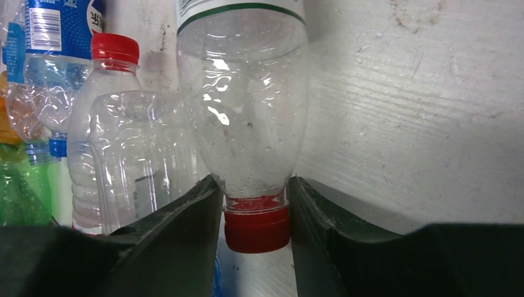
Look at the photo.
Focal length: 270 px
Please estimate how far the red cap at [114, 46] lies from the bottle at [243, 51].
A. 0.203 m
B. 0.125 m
B.

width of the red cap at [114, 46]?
0.017 m.

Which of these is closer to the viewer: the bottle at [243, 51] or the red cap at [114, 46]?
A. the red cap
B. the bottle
B.

